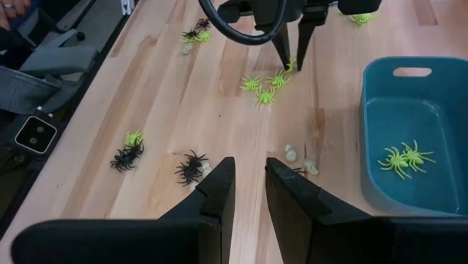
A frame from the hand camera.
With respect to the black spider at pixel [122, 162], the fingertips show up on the right side of the frame.
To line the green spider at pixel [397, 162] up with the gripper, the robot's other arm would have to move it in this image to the left.
